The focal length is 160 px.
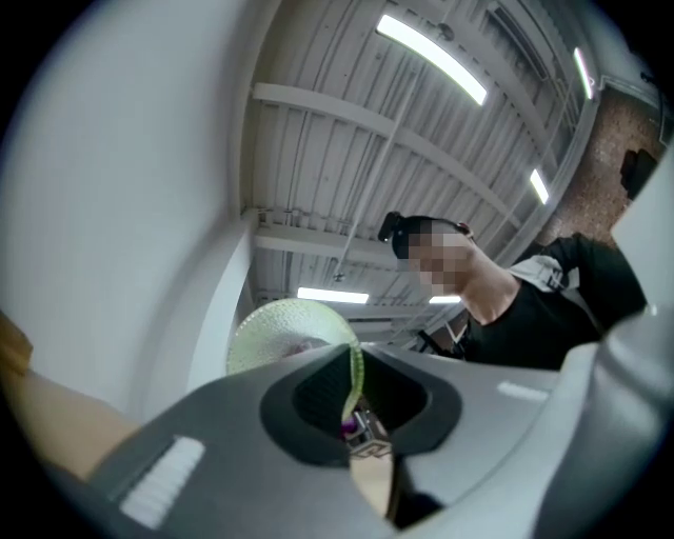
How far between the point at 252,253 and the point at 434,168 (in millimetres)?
2519

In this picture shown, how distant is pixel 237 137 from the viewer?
0.94 metres

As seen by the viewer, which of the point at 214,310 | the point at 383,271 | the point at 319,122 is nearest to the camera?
the point at 214,310

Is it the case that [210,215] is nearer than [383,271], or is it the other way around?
[210,215]

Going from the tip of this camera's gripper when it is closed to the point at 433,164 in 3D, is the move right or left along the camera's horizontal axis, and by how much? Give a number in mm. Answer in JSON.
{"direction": "right", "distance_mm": 1113}

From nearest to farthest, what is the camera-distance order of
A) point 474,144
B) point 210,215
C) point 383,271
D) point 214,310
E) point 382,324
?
point 214,310
point 210,215
point 474,144
point 383,271
point 382,324

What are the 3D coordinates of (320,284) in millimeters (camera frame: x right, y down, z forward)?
(-463, 334, 2936)

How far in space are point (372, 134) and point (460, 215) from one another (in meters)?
1.97

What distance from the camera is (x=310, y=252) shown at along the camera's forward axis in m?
1.97

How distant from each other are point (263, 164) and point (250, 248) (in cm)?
94.1

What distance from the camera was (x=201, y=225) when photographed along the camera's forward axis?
93.4 centimetres

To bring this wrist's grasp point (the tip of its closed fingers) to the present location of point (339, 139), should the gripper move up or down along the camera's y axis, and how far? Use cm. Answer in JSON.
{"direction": "up", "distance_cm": 138.4}

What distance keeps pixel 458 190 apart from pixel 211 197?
2.98 meters

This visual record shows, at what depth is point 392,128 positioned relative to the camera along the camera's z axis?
1.17 meters

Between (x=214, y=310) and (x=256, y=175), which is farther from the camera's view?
(x=256, y=175)

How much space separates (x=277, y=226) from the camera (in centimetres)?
192.9

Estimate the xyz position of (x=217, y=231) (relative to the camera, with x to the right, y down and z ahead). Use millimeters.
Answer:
(-1161, -327, 1197)

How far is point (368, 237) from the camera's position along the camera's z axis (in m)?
2.36

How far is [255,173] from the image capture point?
1.46 m

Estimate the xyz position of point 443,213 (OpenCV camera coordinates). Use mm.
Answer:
(1559, -856, 2222)

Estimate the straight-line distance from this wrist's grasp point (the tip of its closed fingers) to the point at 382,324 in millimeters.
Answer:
4268

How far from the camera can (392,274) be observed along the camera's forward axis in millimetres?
3070

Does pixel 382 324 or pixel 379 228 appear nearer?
pixel 379 228

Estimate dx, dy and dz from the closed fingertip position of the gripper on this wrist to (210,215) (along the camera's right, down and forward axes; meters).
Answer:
(-1.104, -0.473, 0.916)

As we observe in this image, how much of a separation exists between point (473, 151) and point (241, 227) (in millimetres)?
3054

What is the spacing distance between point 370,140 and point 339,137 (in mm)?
330

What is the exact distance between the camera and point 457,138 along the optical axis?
142.5cm
